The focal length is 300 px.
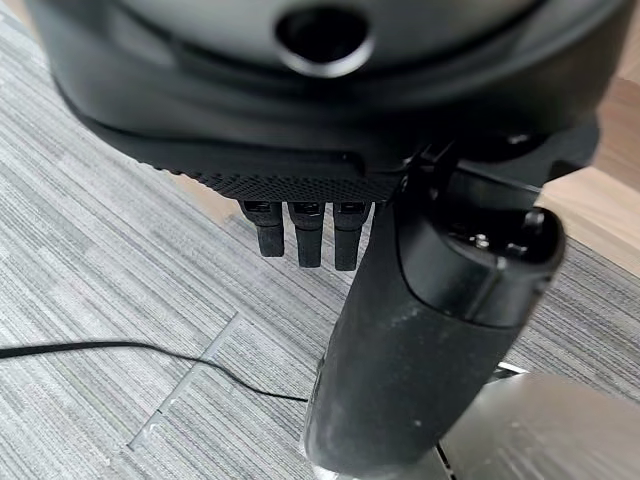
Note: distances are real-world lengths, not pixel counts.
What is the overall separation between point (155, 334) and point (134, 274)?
0.131 metres

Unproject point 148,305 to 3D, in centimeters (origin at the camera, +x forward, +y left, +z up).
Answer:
(58.9, 36.0, -10.6)

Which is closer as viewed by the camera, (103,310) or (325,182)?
(325,182)

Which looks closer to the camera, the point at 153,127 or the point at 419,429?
the point at 153,127

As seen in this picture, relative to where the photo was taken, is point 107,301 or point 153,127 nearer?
point 153,127

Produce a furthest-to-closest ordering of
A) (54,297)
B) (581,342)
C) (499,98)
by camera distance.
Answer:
(54,297), (581,342), (499,98)

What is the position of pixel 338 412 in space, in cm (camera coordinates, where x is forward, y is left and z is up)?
(8.1, -0.1, -4.3)

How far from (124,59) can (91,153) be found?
85.0 cm

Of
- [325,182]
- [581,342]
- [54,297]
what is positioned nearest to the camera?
[325,182]

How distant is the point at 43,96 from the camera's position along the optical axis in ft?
2.428

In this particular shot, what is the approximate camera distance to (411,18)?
0.039 metres

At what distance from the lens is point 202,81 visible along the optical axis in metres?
0.044

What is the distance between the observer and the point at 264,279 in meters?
0.586

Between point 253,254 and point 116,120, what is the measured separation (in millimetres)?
565

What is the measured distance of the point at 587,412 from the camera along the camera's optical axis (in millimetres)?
119

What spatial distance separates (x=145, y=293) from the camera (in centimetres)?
59.5

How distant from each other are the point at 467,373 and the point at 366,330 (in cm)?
2.2

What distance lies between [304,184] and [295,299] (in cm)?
51.4

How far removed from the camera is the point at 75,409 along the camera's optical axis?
544 mm

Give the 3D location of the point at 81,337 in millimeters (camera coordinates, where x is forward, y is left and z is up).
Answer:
(580, 484, -166)

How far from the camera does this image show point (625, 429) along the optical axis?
11.3 cm

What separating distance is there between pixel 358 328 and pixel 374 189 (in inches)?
1.33

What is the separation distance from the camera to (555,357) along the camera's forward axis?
513 mm
